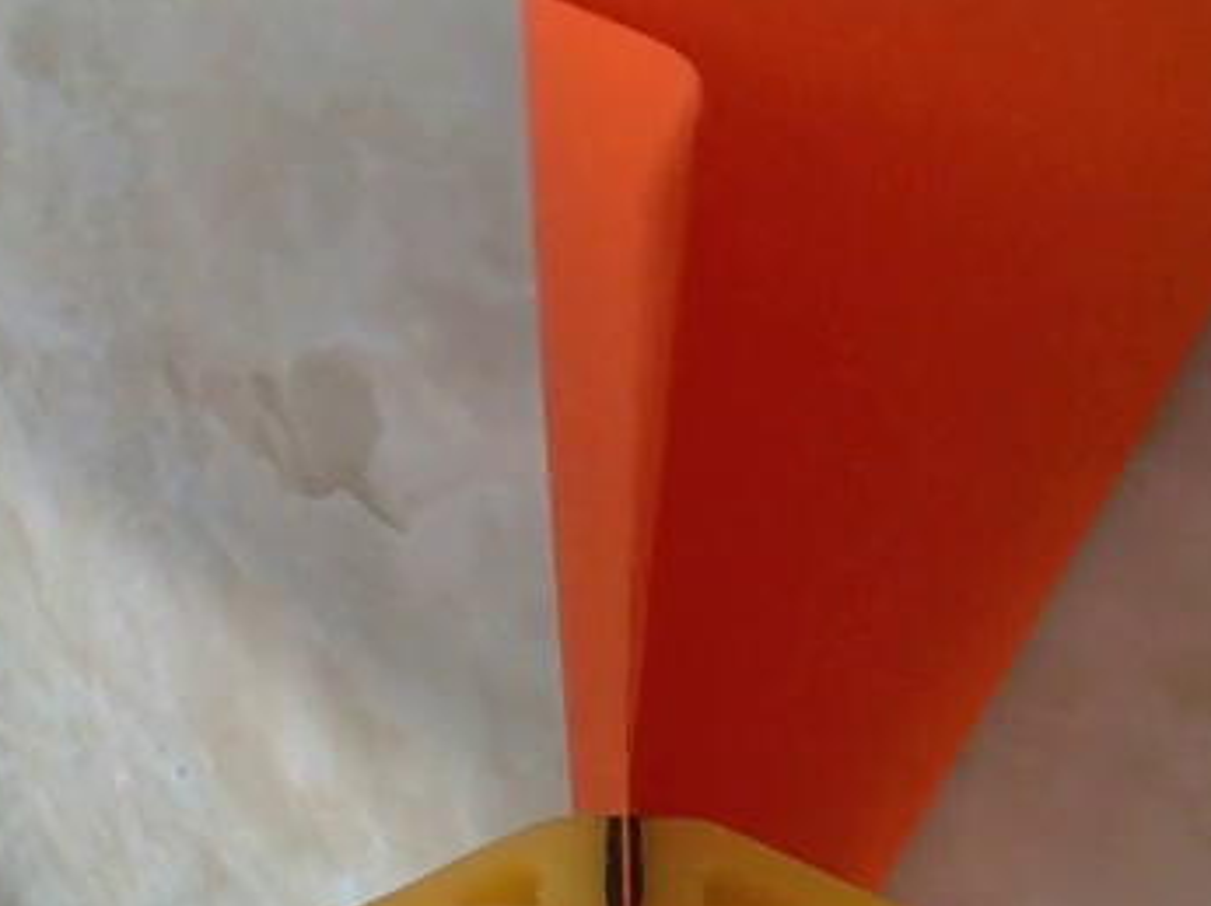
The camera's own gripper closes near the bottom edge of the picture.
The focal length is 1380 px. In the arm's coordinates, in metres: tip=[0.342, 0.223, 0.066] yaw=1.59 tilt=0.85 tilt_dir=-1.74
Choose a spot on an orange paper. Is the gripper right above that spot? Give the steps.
Orange paper: at (901, 365)
Going straight down, the gripper lands at: (1066, 631)
Offset right in the image ≈ -0.008 m
Offset up in the image ≈ 0.028 m
Image right, in the arm's axes = (cos(yaw), sin(yaw)) = (cos(1.59), sin(1.59)) = (-0.019, 1.000)
Image up, in the arm's axes = (-sin(yaw), cos(yaw)) = (-1.000, -0.019)
Move = offset right * image right + offset up * image up = -0.008 * (-0.019, 1.000) + 0.028 * (-1.000, -0.019) = (-0.028, -0.009) m
Target = tip + move = (0.342, 0.223) + (-0.028, -0.009) = (0.314, 0.214) m
Length of the move = sqrt((-0.028)^2 + (-0.009)^2) = 0.029 m
Lined up (within 0.02 m)? 0.029 >= 0.02, so no
